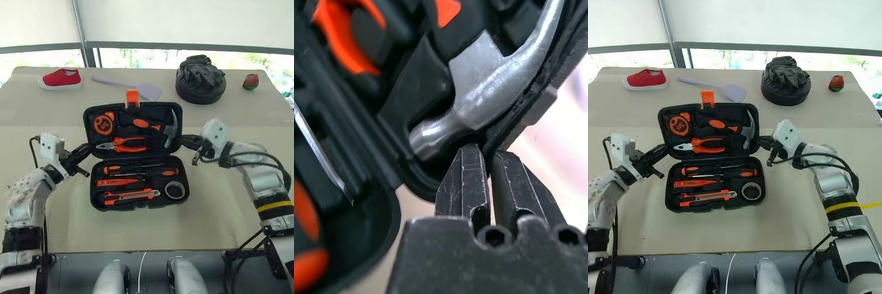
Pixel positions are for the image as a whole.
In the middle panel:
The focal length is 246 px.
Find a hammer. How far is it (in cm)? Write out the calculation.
Position in the image: (489, 93)
Endpoints: (411, 145), (561, 12)
Apparent size = √((561 - 411)² + (145 - 12)²) = 200 px
Real size ≈ 8.3 cm
Depth = focal length · real size / apparent size = 246 · 8.3 / 200 = 10.2 cm
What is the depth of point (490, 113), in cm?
9.7
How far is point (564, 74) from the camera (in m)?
0.088
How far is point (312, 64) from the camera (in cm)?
16.6
